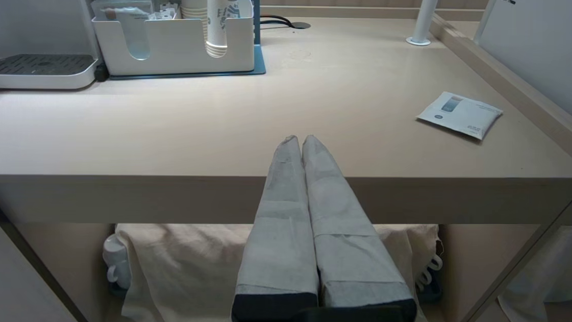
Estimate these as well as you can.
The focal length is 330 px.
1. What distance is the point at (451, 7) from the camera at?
It's roughly 38.5 in from the lens.
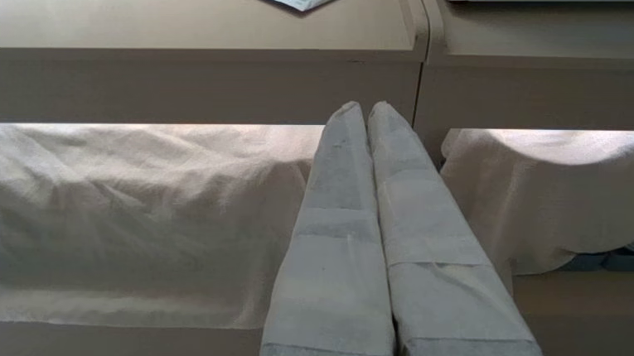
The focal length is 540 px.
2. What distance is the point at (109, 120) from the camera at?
It's roughly 24.1 in from the lens.
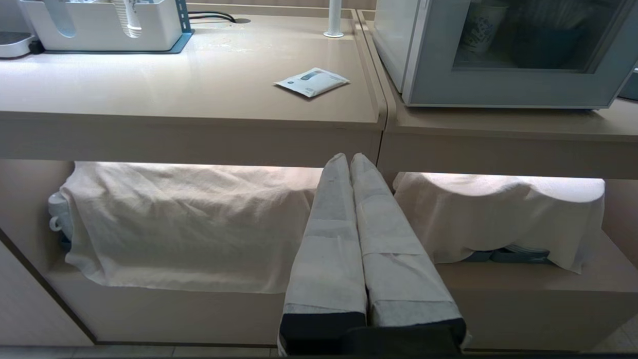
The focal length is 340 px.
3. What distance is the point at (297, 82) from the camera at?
It's roughly 26.3 in from the lens.
